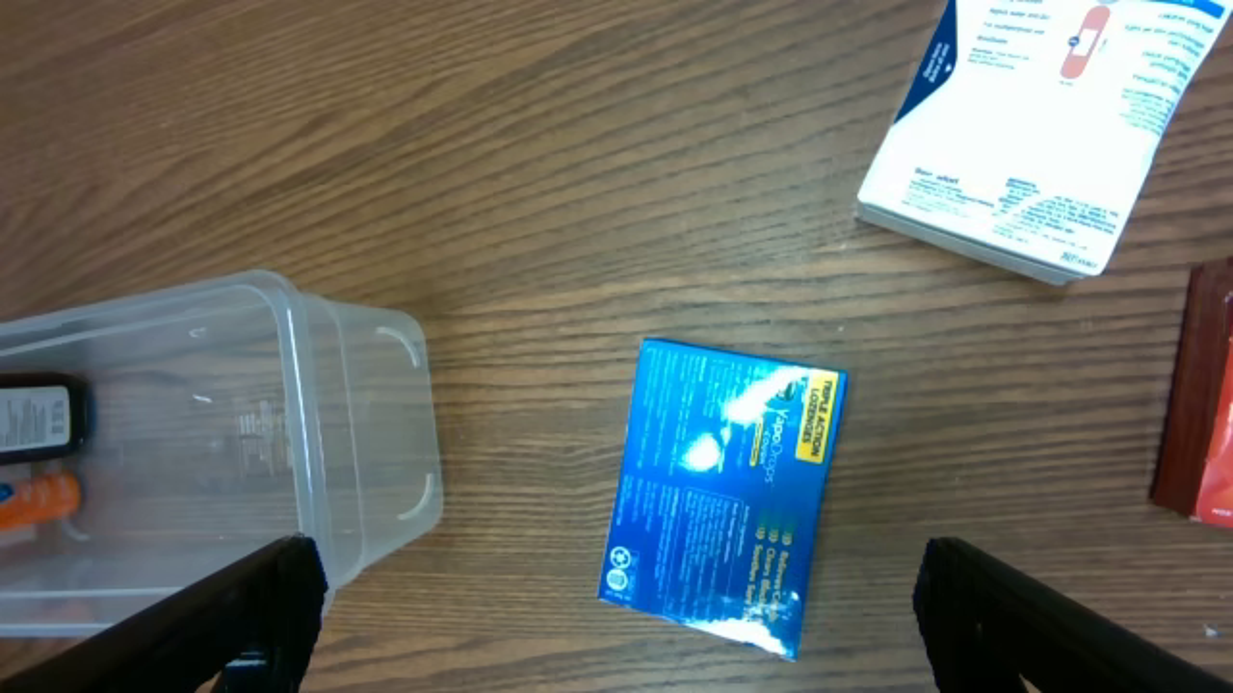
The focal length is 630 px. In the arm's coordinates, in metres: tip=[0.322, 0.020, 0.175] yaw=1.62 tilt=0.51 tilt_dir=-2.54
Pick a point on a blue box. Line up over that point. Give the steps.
Blue box: at (734, 414)
Spot straight below the gripper: (725, 434)
Offset right in the picture ≈ 0.003 m
Offset up in the picture ≈ 0.008 m
Picture right, in the arm's axes = (cos(yaw), sin(yaw)) = (cos(1.62), sin(1.62)) = (-0.049, 0.999)
Picture up, in the arm's axes = (-sin(yaw), cos(yaw)) = (-0.999, -0.049)
Move = offset right * picture right + offset up * picture up = 0.003 * (-0.049, 0.999) + 0.008 * (-0.999, -0.049) = (-0.008, 0.003) m
New position = tip + move = (0.322, 0.020) + (-0.008, 0.003) = (0.314, 0.023) m
Length of the move = sqrt((-0.008)^2 + 0.003^2) = 0.009 m
Lined up to begin with (within 0.02 m)? 0.009 < 0.02, so yes
